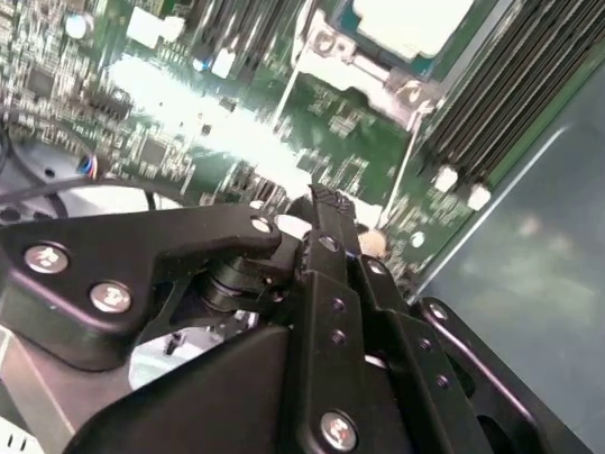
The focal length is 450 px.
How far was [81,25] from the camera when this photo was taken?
187 millimetres

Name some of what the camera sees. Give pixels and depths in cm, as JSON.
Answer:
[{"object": "cpu cover", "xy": [369, 75], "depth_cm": 20.0}, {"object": "thin metal lever", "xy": [292, 84], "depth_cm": 20.6}]

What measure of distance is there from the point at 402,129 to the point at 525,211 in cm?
6.9

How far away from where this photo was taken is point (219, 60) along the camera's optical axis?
0.604ft

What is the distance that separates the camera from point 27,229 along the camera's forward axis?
7.0 centimetres

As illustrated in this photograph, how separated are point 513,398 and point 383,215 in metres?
0.151

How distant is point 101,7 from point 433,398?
200 millimetres

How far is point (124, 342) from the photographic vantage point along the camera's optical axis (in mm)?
66

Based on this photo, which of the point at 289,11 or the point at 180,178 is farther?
the point at 180,178

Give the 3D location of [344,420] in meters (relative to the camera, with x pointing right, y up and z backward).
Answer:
(0.006, -0.028, -0.064)

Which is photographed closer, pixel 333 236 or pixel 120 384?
pixel 120 384

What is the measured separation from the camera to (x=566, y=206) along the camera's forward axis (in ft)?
0.618

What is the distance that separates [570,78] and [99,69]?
0.215m

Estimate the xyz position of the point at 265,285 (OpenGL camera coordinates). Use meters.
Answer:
(-0.009, -0.015, -0.113)

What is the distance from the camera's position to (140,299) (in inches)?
2.78

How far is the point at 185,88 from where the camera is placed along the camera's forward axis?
0.207 m

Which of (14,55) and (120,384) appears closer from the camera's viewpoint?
(120,384)

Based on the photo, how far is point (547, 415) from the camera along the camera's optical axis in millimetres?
95
